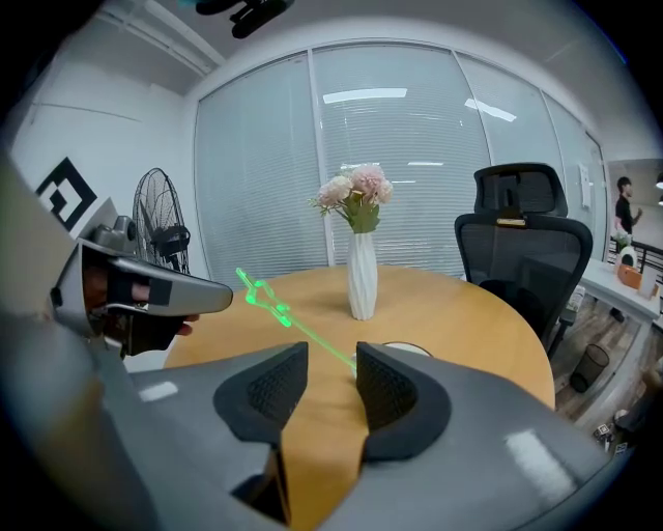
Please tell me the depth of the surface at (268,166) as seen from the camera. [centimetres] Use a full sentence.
The depth of the surface at (268,166) is 88.0 cm.
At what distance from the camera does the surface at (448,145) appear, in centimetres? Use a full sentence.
In camera coordinates, the surface at (448,145) has a depth of 66.3 cm.
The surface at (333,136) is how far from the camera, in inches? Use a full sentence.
Relative to the camera, the surface at (333,136) sits at a depth of 30.4 in.
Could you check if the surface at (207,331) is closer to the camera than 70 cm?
yes
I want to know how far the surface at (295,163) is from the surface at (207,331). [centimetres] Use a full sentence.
In the real scene, the surface at (295,163) and the surface at (207,331) are separated by 96.1 cm, point to point.
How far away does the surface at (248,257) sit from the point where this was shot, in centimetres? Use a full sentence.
Along the camera's viewing axis, the surface at (248,257) is 107.5 cm out.
